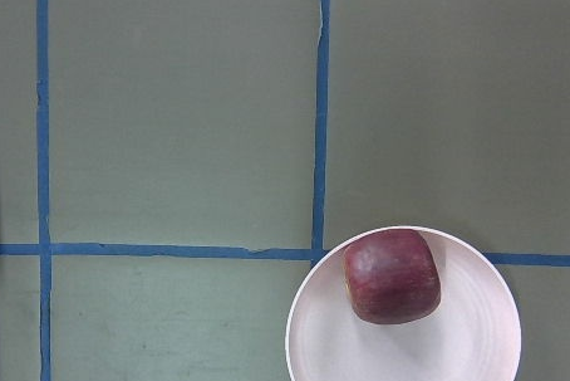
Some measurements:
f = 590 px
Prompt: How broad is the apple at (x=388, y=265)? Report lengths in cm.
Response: About 6.9 cm.

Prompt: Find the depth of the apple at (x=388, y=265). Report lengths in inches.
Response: About 17.5 in.

